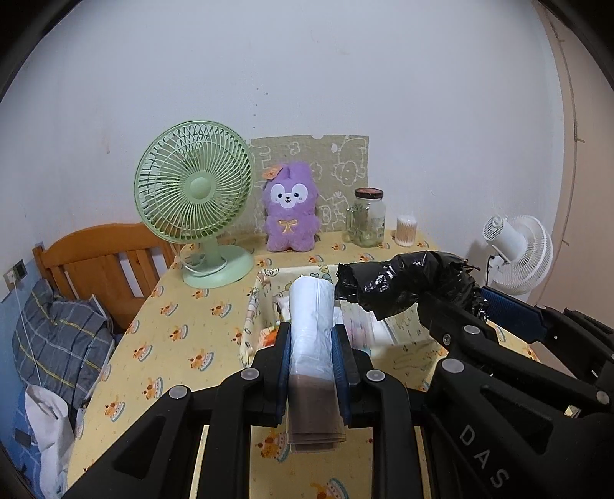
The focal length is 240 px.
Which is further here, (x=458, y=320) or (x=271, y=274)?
(x=271, y=274)

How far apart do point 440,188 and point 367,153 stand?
0.271 meters

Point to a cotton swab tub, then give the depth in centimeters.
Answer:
(405,230), 57.4 centimeters

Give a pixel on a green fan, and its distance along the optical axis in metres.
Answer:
[195,206], 0.341 metres

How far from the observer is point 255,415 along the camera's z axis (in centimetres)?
6.4

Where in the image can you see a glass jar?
(366, 217)

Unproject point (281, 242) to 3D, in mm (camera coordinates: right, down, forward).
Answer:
(-68, -61, 572)

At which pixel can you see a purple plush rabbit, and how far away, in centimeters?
(292,206), 54.6 centimeters

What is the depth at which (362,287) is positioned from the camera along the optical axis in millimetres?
117

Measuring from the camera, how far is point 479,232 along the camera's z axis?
730 mm

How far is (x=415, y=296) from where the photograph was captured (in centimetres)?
11.7

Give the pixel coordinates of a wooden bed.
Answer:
(103, 264)

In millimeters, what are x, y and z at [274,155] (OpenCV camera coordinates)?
(-94, -298, 571)

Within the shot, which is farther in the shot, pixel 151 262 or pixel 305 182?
pixel 151 262

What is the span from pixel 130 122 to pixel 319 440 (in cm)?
82.3

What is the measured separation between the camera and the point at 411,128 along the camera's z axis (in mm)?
548

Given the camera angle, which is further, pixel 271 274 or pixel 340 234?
pixel 340 234

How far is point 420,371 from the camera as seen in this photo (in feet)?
0.715

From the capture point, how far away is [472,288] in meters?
0.114

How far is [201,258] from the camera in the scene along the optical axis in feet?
1.663

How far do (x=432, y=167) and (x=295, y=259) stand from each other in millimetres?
504

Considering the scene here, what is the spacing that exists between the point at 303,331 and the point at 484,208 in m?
0.905

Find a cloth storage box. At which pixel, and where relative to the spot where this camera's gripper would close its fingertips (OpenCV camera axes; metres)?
[253,307], offset (-0.062, 0.008, 0.122)
